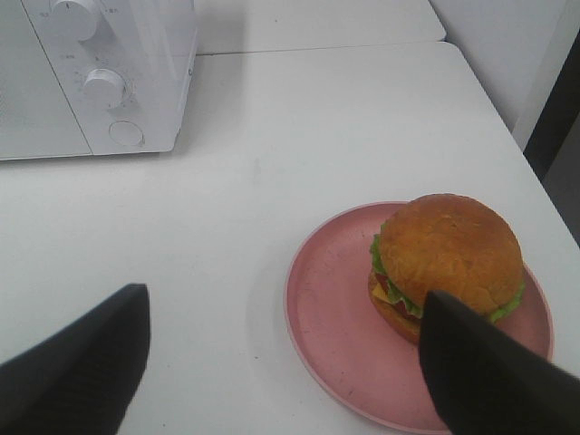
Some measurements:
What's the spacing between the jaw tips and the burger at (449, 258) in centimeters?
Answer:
approx. 19.6 cm
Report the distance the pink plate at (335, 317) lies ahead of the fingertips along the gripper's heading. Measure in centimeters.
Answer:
approx. 19.7 cm
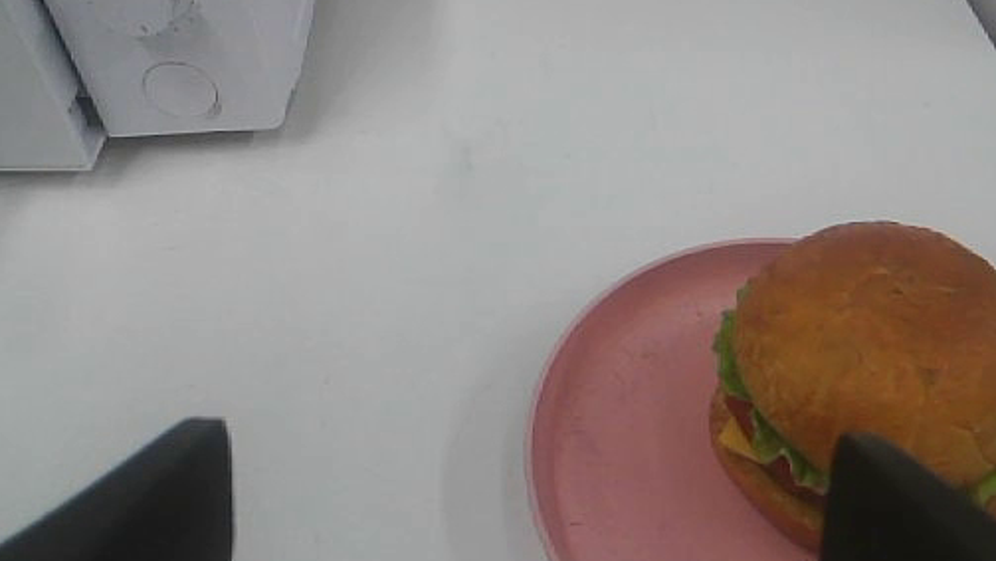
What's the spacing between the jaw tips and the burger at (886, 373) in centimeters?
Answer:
approx. 19.5 cm
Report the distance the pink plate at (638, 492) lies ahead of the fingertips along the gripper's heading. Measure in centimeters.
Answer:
approx. 19.7 cm
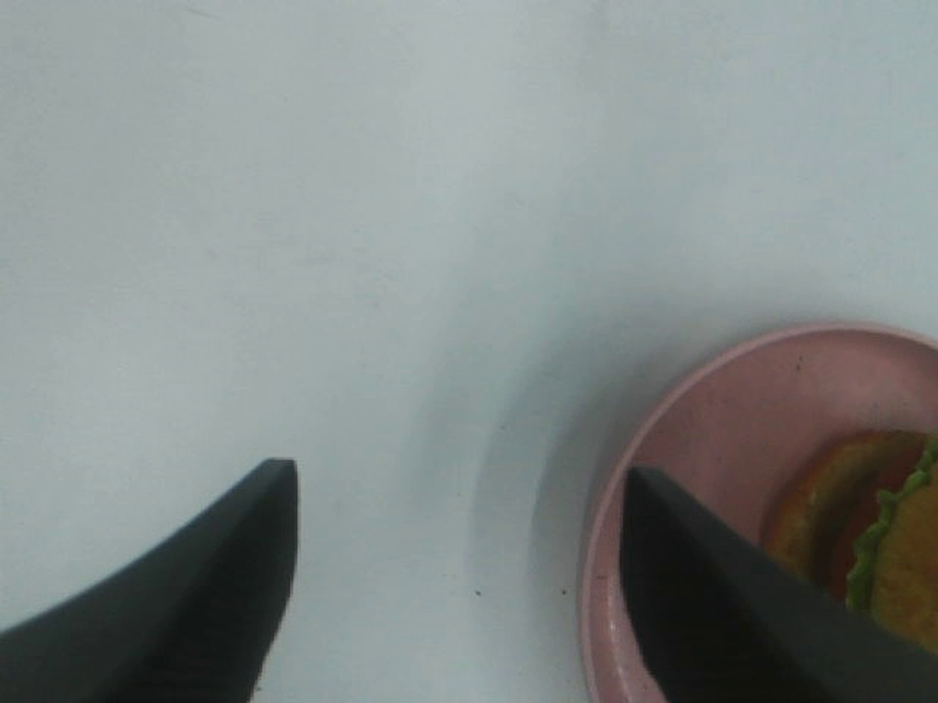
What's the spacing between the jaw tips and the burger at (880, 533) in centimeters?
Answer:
approx. 16.4 cm
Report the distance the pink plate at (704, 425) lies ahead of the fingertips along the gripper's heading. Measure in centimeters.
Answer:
approx. 12.3 cm
